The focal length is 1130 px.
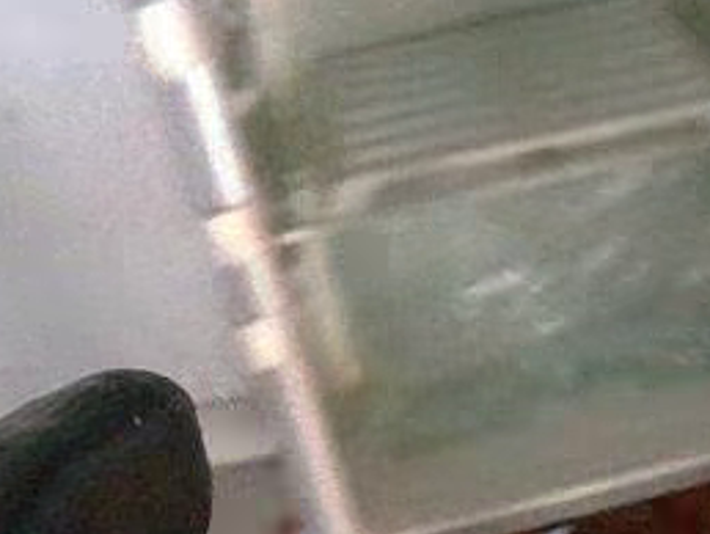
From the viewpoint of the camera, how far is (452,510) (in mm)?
828

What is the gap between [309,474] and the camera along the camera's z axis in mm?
746

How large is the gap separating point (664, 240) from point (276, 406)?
1.016 ft

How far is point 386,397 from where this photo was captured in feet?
2.822

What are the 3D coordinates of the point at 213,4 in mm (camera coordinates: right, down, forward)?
(-74, -139, 623)

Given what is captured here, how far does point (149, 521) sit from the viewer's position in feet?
0.300

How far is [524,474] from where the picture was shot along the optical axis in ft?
2.761

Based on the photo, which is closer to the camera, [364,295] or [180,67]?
[180,67]

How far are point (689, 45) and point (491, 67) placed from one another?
15.2 centimetres

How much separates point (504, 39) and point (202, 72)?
1.338ft

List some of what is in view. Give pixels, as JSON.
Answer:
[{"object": "wire shelf", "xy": [515, 75]}]

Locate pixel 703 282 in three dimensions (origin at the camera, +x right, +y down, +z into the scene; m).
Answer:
(0.262, 0.011, 0.826)

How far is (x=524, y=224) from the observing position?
786mm

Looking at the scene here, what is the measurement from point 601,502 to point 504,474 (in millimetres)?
79

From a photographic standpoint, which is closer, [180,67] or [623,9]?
[180,67]

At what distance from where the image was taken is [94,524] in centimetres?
8.0

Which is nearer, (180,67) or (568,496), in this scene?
(180,67)

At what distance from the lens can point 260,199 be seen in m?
0.628
